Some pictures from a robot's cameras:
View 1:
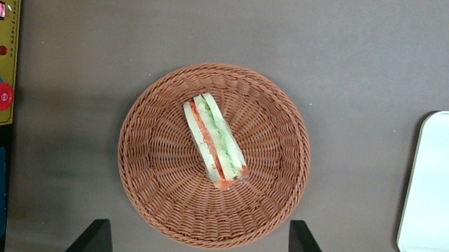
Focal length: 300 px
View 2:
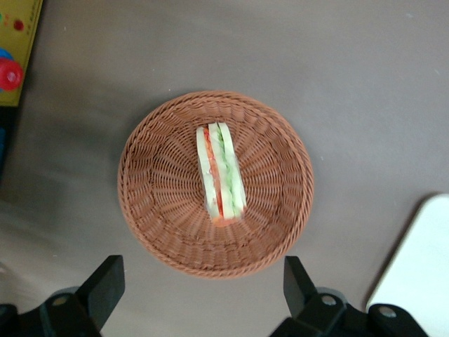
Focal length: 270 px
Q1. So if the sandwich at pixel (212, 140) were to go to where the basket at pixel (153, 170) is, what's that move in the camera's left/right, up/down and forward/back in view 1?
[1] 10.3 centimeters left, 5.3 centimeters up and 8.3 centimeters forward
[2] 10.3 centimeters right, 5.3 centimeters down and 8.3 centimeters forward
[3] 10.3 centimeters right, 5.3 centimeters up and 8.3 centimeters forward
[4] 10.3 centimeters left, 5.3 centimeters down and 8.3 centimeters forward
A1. [4]

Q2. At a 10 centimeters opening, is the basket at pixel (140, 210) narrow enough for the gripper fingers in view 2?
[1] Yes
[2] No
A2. [2]

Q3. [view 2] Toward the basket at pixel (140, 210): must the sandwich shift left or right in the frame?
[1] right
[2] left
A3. [2]

